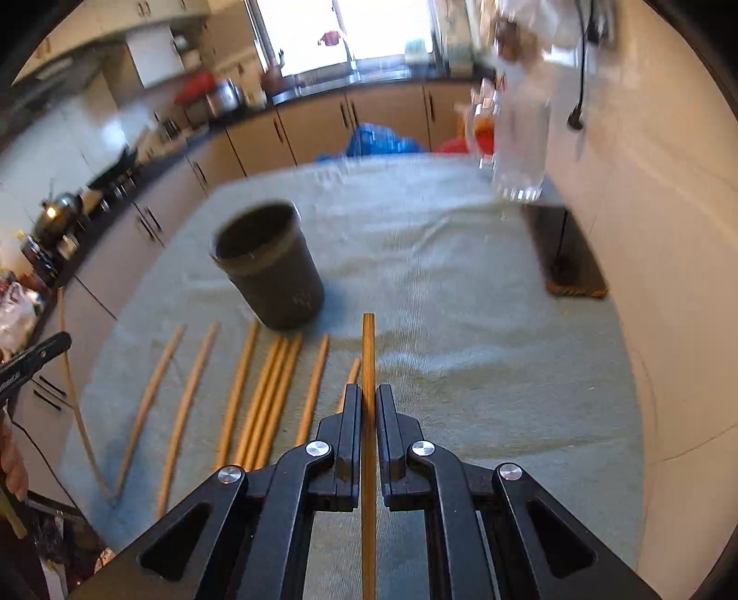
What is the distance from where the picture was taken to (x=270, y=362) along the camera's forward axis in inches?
9.88

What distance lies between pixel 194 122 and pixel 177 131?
233mm

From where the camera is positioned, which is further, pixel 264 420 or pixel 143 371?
pixel 143 371

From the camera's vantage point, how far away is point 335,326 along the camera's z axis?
10.52 inches

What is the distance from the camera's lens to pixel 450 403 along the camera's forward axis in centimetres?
20.3

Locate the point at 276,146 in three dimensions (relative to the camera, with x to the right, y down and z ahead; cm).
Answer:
(-47.6, -94.6, 129.1)

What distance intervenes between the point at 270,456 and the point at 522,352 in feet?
0.741

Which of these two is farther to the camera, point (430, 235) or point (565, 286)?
point (430, 235)

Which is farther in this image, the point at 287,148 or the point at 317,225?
the point at 287,148

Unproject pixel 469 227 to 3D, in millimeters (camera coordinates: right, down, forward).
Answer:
(129, -112, 317)

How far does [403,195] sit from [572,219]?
0.246 m

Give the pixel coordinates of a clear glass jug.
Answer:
[519,143]

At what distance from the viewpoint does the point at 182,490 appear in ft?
0.610

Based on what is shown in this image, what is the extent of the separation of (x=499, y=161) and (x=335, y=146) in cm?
120.1

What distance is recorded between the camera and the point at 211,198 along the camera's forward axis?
540 millimetres

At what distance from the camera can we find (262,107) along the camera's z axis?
112.9 centimetres

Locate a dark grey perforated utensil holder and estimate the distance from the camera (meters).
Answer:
[270,273], 0.212 meters

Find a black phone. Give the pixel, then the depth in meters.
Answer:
(570, 249), 0.259 meters

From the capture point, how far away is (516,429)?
7.04 inches

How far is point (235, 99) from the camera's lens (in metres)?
1.165
